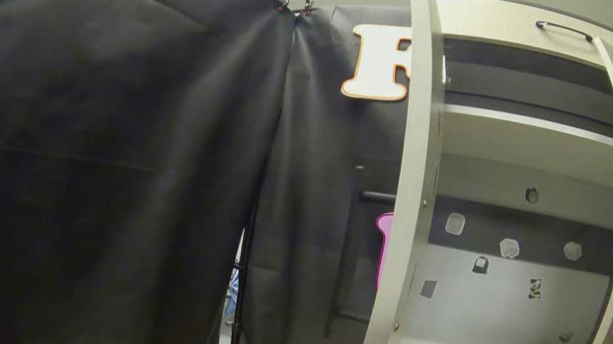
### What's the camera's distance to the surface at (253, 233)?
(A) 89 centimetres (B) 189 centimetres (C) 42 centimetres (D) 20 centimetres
(A)

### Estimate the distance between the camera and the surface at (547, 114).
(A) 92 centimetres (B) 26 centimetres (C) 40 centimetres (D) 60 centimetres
(D)

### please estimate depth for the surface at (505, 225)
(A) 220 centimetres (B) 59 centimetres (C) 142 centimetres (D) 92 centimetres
(B)

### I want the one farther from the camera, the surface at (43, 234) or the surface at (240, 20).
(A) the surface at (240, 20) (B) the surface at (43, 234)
(A)

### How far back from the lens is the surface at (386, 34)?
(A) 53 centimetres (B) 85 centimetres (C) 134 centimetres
(B)

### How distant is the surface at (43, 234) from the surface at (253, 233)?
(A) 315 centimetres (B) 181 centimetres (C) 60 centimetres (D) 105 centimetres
(C)

